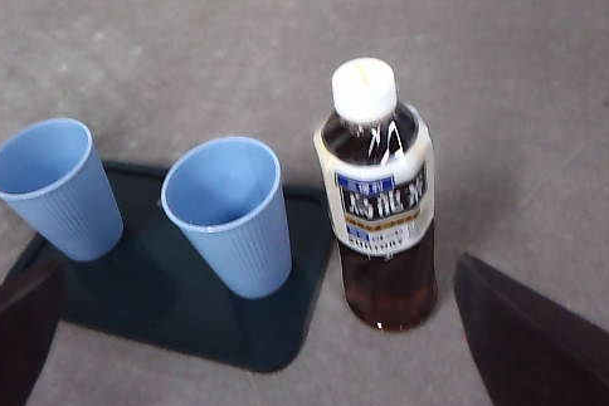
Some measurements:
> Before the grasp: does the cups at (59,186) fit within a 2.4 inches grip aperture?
Nope.
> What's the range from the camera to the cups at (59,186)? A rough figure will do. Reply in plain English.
The cups at (59,186) appears at a camera distance of 16 inches.
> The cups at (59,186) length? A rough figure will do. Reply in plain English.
Based on the photo, the length of the cups at (59,186) is estimated at 5 inches.
